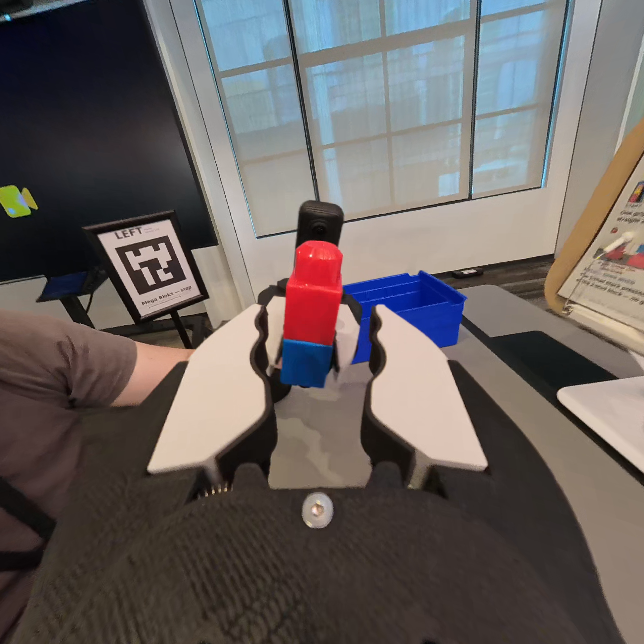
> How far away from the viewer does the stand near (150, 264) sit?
approximately 862 mm
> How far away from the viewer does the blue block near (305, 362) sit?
approximately 175 mm
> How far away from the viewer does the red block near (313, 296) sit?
approximately 152 mm
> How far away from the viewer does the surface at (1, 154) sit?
approximately 1227 mm
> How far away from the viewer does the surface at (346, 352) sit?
approximately 198 mm
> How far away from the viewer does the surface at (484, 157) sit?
approximately 2639 mm
